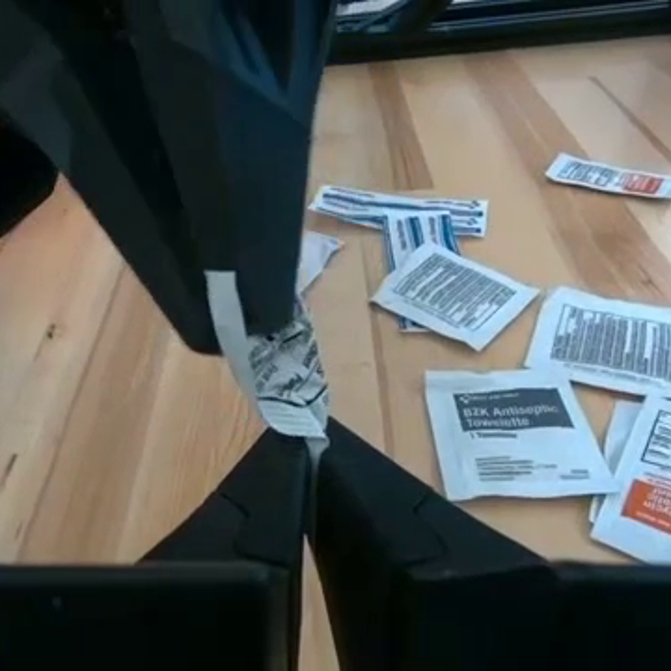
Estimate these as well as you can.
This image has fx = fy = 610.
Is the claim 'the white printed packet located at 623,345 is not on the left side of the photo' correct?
Yes.
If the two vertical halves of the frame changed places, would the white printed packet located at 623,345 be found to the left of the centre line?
Yes.
